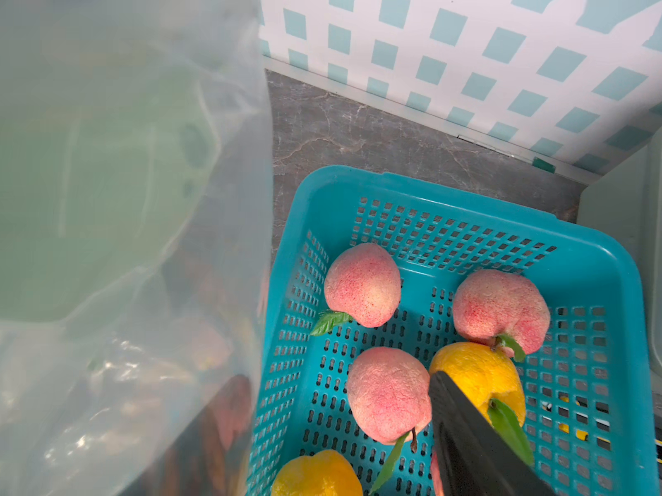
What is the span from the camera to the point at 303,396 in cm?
27.4

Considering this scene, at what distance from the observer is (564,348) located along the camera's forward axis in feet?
0.766

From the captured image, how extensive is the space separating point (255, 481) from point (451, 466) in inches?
7.47

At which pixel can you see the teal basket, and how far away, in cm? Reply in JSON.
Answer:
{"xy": [441, 188], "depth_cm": 21.9}

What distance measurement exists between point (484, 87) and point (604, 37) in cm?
10.8

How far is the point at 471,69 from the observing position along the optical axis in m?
0.320

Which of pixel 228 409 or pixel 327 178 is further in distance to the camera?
pixel 327 178

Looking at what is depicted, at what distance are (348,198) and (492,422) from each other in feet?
0.654

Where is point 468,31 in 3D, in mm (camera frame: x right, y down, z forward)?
(147, -217, 287)

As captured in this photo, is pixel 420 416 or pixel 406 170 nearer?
pixel 420 416

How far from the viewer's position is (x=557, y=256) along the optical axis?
0.232 m

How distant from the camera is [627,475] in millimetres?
176

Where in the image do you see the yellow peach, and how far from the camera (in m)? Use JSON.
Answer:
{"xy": [476, 373], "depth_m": 0.223}

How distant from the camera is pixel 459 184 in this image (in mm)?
342

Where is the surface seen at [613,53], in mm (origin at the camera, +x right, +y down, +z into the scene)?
(277, -177, 258)

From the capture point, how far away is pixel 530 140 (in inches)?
14.69

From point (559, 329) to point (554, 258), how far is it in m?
0.059

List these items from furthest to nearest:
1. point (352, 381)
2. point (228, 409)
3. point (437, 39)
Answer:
point (437, 39) → point (352, 381) → point (228, 409)

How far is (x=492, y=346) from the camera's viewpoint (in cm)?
23.8
